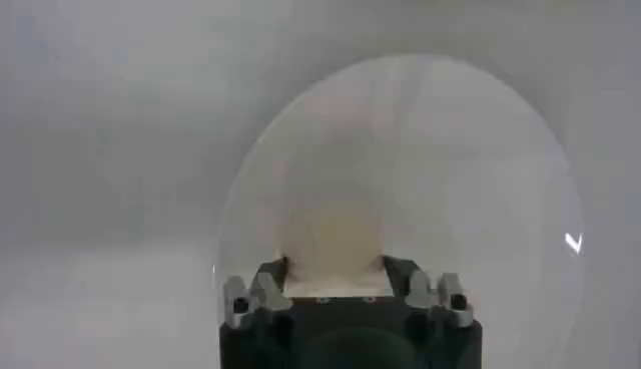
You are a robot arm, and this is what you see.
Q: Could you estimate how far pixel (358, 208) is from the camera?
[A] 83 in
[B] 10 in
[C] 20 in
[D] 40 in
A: [B]
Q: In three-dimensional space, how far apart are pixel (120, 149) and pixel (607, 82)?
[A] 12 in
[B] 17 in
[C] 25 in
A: [B]
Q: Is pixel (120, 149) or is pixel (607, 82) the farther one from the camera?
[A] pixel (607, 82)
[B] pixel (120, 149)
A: [A]
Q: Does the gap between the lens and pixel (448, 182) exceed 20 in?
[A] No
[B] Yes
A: [A]
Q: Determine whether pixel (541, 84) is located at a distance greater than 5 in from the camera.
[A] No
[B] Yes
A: [B]
